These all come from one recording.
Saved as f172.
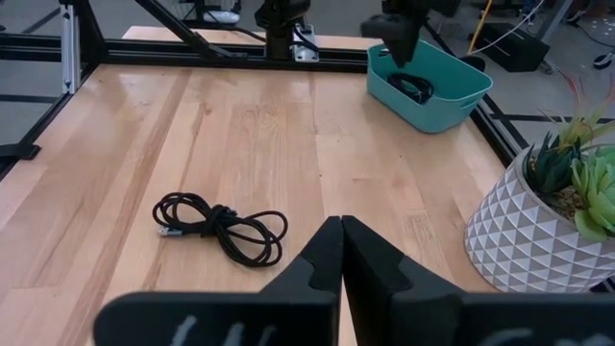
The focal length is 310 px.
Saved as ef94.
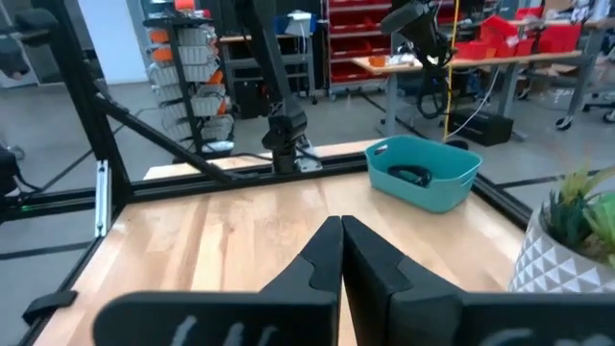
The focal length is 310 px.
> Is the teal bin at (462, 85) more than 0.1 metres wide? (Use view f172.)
yes
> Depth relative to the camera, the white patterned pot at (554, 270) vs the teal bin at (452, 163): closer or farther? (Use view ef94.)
closer
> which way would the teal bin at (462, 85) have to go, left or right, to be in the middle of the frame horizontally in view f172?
left
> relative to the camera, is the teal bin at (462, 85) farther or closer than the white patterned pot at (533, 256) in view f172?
farther
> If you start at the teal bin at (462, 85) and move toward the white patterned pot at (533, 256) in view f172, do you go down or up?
down
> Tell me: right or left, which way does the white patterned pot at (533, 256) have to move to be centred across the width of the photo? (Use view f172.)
left
